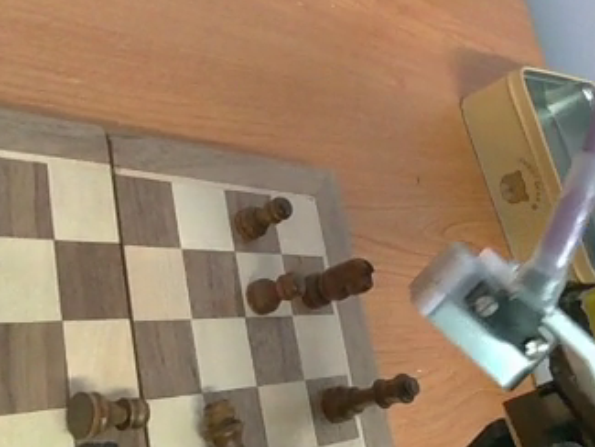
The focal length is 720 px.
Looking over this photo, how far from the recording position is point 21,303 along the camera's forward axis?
0.820 feet

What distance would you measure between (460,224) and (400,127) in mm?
85

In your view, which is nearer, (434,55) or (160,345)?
(160,345)

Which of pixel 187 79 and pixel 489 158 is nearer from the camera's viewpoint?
pixel 187 79

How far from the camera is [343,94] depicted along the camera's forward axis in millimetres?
476

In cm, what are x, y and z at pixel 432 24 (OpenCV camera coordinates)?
(11.5, -16.9, 60.6)

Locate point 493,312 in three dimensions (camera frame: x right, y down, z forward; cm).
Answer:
(5.5, 2.5, 19.9)

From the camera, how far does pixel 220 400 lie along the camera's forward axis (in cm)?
29.5

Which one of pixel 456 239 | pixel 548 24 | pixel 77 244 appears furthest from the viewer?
pixel 548 24

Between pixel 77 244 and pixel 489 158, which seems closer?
pixel 77 244

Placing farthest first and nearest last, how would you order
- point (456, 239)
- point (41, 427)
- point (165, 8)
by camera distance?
point (456, 239) → point (165, 8) → point (41, 427)

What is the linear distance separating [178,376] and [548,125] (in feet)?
1.765

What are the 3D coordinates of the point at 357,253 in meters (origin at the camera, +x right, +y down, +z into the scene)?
(0.036, 0.018, 0.430)

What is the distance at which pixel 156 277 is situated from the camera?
29.3 cm

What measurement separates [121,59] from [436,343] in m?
0.257

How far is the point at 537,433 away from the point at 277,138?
0.241 metres

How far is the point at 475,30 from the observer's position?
66.7 centimetres

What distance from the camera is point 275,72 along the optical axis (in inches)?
17.09

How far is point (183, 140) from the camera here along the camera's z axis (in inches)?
14.31

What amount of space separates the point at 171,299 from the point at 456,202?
0.298m

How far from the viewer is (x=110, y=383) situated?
0.263 metres

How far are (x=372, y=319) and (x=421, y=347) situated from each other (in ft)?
0.154

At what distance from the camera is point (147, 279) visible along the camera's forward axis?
29.0 centimetres
